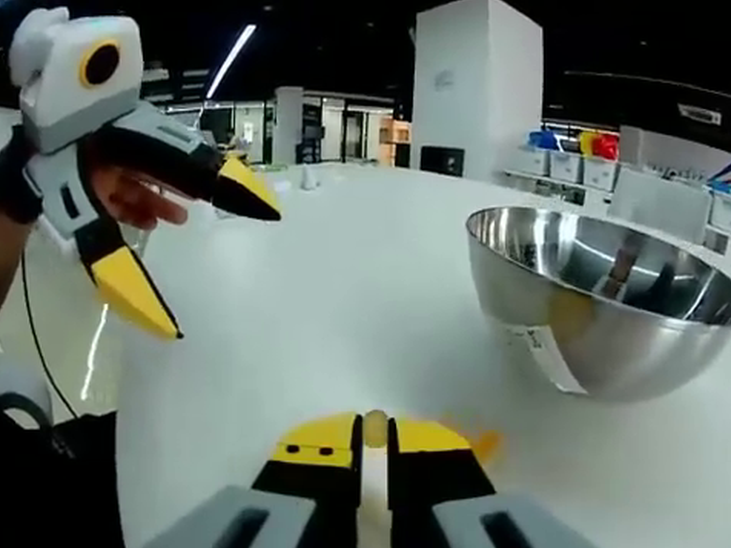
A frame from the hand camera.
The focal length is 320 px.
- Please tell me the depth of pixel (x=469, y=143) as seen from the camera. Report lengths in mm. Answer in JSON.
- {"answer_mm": 2747}
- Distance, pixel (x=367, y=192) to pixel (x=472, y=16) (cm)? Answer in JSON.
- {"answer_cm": 289.5}
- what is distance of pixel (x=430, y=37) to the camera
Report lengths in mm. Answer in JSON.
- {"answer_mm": 2784}
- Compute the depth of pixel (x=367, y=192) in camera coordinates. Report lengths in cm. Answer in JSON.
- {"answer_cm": 83.8}
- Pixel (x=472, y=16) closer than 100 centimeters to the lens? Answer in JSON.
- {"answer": false}
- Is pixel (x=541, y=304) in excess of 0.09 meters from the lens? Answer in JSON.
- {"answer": true}
